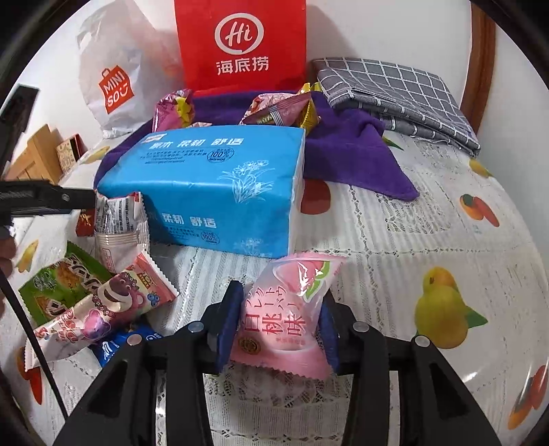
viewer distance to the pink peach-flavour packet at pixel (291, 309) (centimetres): 9.5
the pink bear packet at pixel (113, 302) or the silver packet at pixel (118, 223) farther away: silver packet
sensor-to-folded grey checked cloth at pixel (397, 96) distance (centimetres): 27.3
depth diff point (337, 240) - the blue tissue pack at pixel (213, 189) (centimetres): 4.5
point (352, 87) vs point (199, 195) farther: point (352, 87)
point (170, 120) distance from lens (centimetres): 23.4
